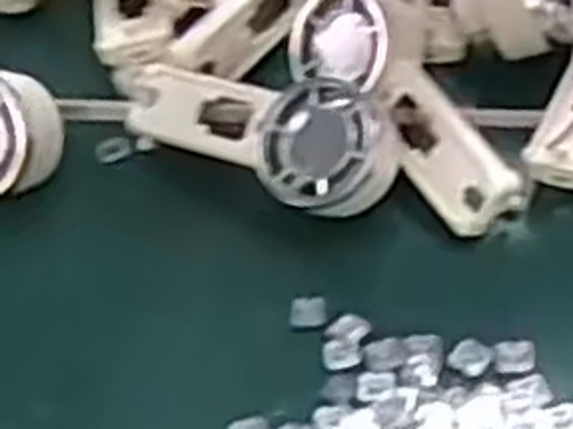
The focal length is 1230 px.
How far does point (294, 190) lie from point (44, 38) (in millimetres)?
142

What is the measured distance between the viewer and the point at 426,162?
1.231ft

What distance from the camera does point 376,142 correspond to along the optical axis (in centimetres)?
37.7

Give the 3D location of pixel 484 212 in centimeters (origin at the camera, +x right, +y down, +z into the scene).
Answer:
(5.9, -0.1, 36.4)

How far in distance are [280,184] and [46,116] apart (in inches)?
3.25

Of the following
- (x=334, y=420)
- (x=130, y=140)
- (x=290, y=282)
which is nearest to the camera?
(x=334, y=420)

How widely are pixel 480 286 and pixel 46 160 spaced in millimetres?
147

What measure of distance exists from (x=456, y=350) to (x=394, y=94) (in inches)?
3.37

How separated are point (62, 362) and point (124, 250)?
0.043 meters

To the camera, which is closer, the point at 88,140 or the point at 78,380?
the point at 78,380

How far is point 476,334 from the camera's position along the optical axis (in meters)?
0.349

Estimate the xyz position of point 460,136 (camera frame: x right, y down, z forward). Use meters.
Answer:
(0.052, -0.023, 0.368)

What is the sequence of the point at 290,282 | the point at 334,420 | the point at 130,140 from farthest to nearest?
1. the point at 130,140
2. the point at 290,282
3. the point at 334,420

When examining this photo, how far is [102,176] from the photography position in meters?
0.412

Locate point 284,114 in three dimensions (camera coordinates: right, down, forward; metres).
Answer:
(-0.001, -0.030, 0.377)

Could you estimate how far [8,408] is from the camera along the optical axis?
0.359 m

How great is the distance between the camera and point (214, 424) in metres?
0.344

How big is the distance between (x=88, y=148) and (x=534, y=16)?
0.507ft

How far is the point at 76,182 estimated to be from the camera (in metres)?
0.413

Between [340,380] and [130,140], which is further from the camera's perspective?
[130,140]

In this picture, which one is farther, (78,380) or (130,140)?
(130,140)

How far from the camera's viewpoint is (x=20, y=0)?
451mm

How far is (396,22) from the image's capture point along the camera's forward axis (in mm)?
395
